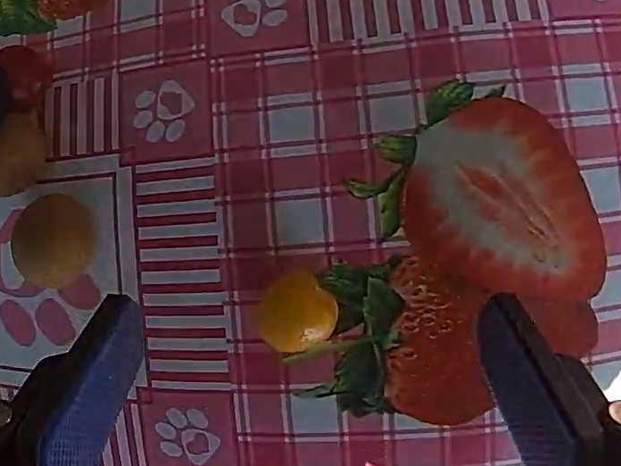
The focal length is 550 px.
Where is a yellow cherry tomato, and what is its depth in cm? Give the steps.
Location: (300, 311)
Edge pixels: (266, 342), (323, 290)
Apparent span = √((323 - 266)² + (342 - 290)²) = 77 px
Physical span ≈ 1.9 cm
Depth = focal length × physical span / apparent span = 550 × 1.9 / 77 = 13.6 cm
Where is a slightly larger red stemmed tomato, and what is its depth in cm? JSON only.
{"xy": [27, 70], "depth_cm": 14.9}
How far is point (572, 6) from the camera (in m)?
0.14
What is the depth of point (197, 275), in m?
0.14
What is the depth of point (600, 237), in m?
0.13
